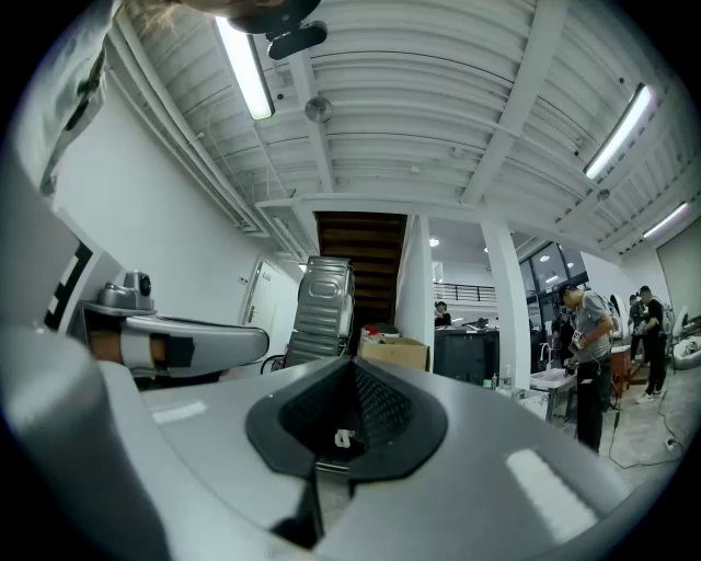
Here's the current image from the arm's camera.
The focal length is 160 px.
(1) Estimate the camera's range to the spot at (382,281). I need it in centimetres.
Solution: 280.3
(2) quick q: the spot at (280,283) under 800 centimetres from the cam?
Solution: Yes.
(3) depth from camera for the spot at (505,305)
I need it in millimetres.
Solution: 1306
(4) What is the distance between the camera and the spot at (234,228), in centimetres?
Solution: 228.2
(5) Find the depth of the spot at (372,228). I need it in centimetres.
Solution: 232.6
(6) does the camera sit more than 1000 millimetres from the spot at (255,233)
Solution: Yes.
